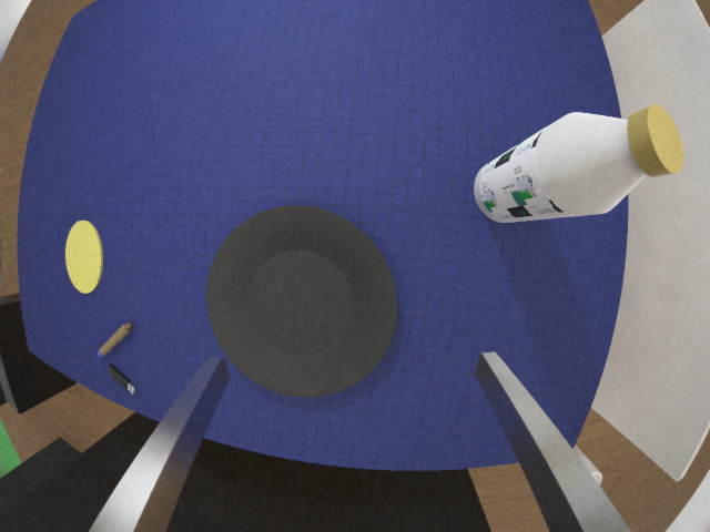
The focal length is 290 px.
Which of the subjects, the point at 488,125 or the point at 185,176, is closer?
the point at 488,125

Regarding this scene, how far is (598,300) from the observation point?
0.25m

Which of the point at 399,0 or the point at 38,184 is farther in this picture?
the point at 38,184

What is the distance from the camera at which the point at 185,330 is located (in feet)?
0.90

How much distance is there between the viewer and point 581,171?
0.350ft

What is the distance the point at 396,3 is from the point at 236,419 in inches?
19.63

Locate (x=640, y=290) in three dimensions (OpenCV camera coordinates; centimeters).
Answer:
(46.3, 4.0, 31.4)

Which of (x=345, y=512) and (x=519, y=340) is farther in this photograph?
(x=345, y=512)

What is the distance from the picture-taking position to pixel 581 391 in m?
0.26

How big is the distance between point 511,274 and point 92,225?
1.618ft

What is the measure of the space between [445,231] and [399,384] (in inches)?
5.95

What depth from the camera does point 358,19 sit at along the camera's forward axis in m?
0.23

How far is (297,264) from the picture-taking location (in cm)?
25.8

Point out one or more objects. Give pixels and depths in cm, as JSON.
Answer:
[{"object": "bottle", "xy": [578, 165], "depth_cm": 10.7}, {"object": "coaster", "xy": [84, 256], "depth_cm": 27.3}, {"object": "plug", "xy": [121, 378], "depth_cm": 28.1}, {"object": "marker", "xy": [114, 339], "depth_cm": 27.2}, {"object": "plate", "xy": [302, 300], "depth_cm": 26.1}]

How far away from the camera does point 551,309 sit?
9.93 inches

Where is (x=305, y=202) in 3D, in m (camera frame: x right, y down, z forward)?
(-0.044, -0.057, 0.256)

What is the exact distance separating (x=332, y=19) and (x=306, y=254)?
0.837ft

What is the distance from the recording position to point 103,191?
0.878 ft
